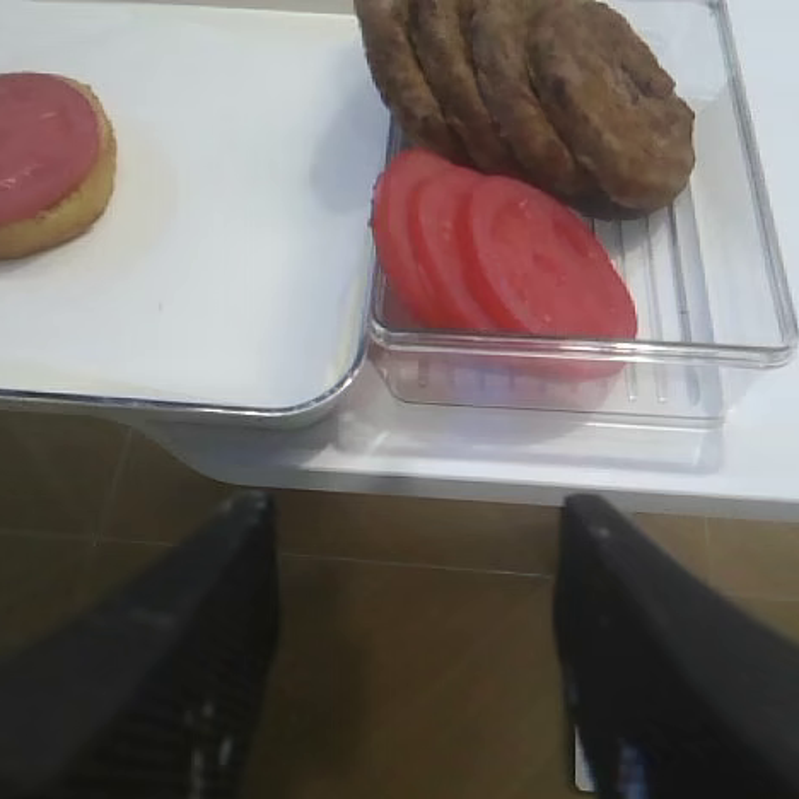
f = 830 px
In its own frame, the gripper should go toward the brown meat patties @ (555, 87) by 0.049m right and 0.056m up.
The z-distance from the camera to the brown meat patties @ (555, 87) is 0.301m.
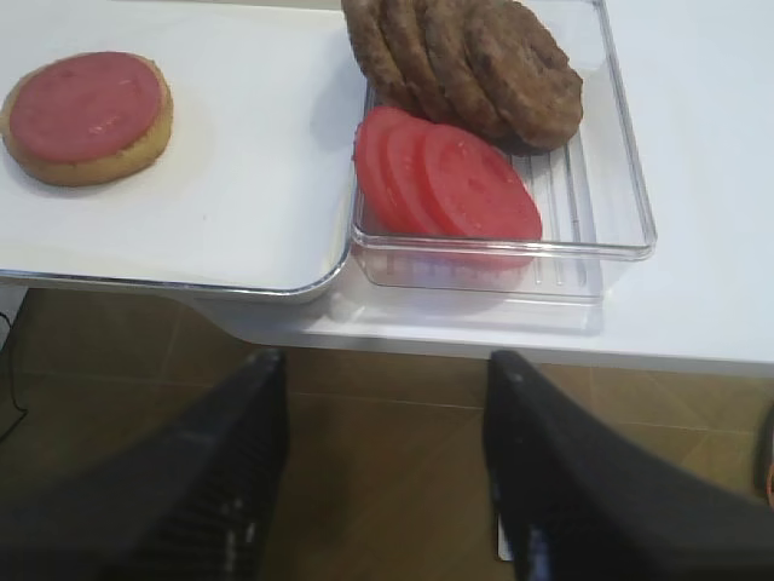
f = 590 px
The z-distance from the camera to the tray @ (317, 280) is 0.271m.
